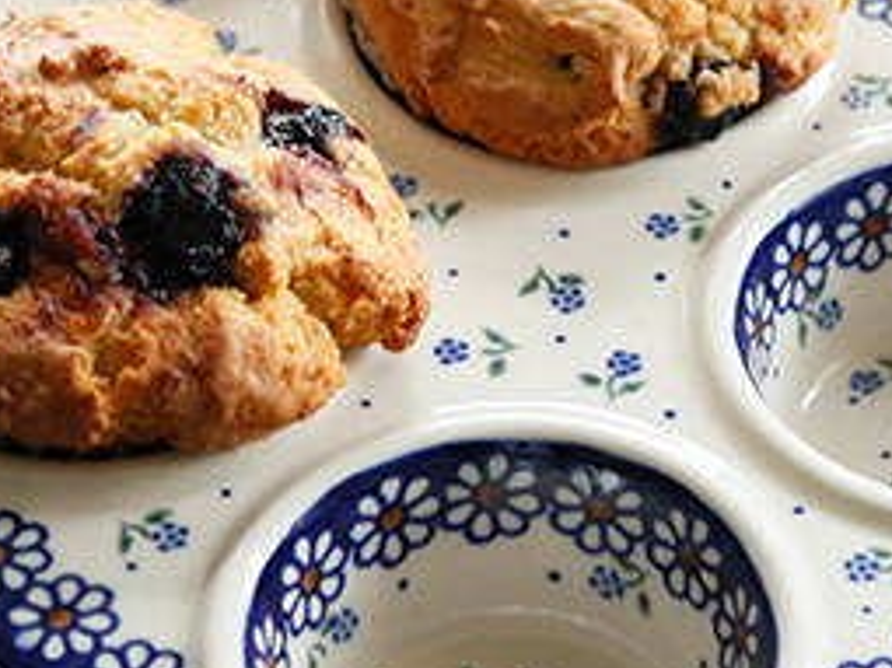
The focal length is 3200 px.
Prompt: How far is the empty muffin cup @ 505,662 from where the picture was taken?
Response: About 46.1 cm.

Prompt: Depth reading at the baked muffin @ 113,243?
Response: About 45.2 cm.

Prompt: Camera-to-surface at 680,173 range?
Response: About 49.0 cm.

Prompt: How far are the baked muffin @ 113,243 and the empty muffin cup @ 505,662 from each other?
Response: About 8.3 cm.

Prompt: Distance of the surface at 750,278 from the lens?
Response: About 47.9 cm.

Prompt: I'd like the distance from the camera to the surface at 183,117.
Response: About 46.7 cm.

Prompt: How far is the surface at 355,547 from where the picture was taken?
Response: About 45.4 cm.

